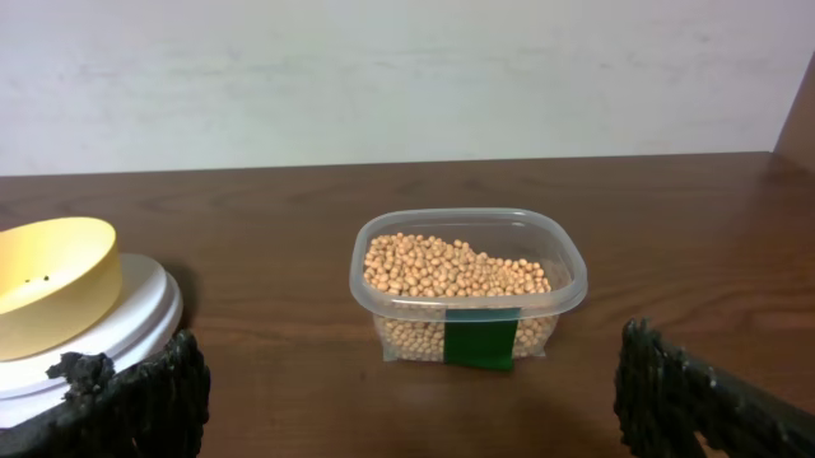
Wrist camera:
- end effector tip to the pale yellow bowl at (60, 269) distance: 352 mm
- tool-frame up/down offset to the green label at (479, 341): 108 mm down
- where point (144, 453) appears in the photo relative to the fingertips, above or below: below
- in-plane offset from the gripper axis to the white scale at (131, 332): 189 mm to the left and 113 mm down
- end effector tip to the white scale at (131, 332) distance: 269 mm
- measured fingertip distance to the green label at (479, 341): 185 mm
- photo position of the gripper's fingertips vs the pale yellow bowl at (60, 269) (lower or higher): lower
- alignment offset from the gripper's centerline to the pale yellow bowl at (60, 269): 271 mm to the left and 92 mm down
